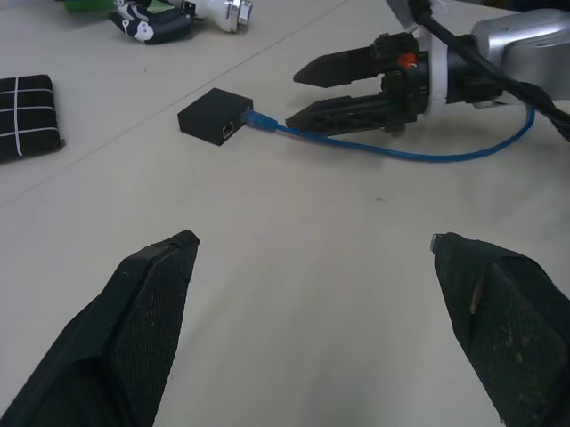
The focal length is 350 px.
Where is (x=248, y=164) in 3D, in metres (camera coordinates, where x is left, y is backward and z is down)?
(0.029, -0.287, -0.041)

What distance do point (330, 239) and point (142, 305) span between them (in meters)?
0.177

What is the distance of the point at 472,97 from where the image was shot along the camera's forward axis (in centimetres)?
24.5

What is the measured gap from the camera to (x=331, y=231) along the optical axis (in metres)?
0.239

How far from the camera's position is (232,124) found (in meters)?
0.306

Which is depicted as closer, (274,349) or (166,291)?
(166,291)

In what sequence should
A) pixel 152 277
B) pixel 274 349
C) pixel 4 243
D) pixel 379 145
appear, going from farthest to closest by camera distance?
pixel 379 145
pixel 4 243
pixel 274 349
pixel 152 277

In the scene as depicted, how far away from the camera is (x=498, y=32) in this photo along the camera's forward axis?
0.238m

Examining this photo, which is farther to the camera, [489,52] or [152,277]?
[489,52]

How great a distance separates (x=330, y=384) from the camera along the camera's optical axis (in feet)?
0.559

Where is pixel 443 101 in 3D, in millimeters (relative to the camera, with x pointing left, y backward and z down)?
(-113, -249, -81)

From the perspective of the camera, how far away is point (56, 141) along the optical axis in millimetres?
288

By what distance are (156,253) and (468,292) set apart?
72mm

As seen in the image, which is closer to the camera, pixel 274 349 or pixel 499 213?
pixel 274 349

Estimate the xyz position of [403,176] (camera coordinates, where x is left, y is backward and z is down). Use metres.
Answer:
(-0.094, -0.277, -0.030)

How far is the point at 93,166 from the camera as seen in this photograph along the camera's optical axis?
281 millimetres

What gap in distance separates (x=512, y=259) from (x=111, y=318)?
79 mm

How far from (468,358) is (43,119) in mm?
351

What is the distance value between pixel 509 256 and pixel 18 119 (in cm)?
36.2

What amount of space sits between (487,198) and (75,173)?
32.0 cm

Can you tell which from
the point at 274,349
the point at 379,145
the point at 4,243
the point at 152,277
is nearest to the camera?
the point at 152,277

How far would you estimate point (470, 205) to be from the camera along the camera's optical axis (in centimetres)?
25.8

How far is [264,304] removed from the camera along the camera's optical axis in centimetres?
20.1
